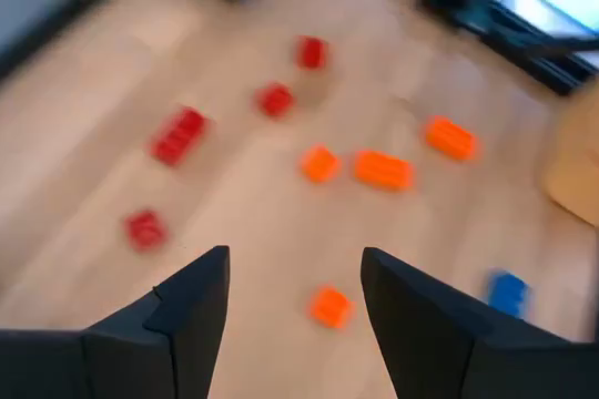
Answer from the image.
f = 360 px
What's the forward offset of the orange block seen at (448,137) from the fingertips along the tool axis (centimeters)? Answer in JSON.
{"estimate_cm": 36.8}
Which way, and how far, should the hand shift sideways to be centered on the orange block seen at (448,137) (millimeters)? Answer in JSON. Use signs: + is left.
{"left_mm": -232}
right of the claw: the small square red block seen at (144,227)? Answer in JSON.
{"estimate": false}
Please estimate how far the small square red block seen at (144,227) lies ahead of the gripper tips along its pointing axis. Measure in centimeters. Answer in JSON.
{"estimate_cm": 21.4}
